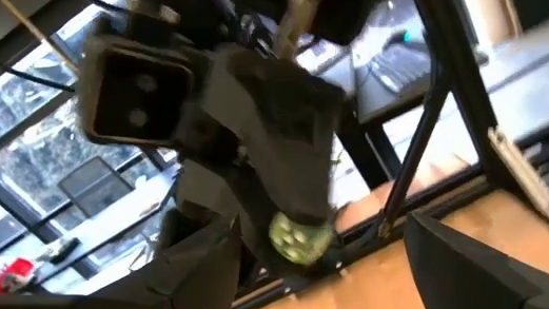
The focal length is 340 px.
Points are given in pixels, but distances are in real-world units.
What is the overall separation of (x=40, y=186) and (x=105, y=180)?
0.658 meters

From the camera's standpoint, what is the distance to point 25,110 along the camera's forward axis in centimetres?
304.7

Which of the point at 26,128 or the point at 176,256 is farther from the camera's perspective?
the point at 26,128

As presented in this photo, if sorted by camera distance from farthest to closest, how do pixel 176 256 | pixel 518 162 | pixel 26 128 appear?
pixel 26 128
pixel 518 162
pixel 176 256

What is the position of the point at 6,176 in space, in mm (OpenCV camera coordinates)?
(-2498, 209, 3250)

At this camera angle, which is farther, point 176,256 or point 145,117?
point 145,117

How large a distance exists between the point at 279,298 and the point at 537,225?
0.455 metres

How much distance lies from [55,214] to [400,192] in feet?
12.026

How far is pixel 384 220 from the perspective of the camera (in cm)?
63.8

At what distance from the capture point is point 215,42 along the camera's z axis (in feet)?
0.632

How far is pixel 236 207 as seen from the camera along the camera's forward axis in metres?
0.164

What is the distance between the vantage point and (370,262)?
605mm

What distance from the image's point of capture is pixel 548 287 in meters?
0.059

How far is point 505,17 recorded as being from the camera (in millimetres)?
3197

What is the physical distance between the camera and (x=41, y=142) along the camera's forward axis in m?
3.160

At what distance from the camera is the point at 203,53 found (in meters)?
0.184

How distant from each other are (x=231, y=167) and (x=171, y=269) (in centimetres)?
11.2

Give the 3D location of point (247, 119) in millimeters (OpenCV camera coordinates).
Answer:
(-11, -14, 141)

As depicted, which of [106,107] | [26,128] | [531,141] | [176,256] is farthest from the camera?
[26,128]

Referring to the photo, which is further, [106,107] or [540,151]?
[540,151]

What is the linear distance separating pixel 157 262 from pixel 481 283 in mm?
68

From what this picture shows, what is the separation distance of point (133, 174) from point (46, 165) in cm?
79.8

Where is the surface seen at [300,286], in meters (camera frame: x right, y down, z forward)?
(0.051, 0.256, 0.650)
